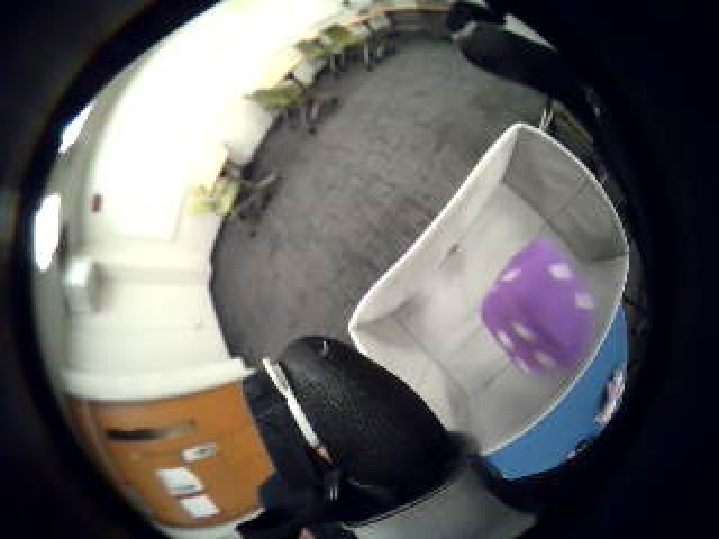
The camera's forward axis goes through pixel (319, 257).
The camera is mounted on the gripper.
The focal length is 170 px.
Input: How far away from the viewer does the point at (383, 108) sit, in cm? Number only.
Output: 115.9
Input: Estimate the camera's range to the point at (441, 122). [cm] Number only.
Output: 85.0
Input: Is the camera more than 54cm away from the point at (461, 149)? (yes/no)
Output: yes
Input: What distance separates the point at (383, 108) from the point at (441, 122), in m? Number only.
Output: 0.554
